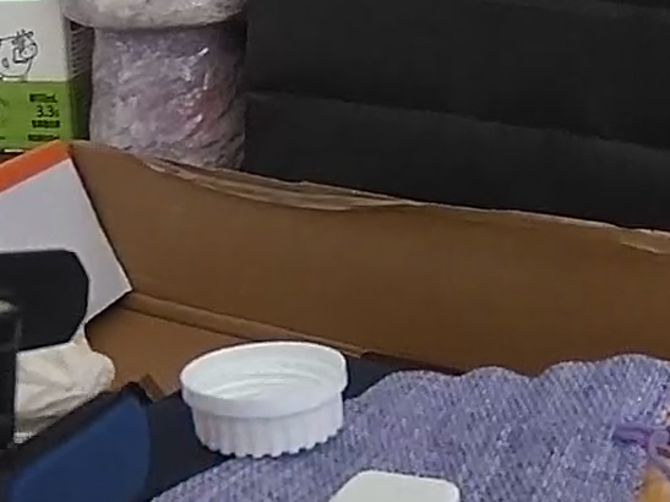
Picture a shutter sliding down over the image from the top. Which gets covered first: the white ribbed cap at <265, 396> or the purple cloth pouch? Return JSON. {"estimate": "the white ribbed cap"}
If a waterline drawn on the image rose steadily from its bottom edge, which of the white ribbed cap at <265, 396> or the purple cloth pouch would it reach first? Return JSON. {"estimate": "the purple cloth pouch"}
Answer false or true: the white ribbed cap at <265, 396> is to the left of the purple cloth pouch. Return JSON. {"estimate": "true"}
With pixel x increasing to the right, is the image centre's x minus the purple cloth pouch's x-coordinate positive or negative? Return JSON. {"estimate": "negative"}
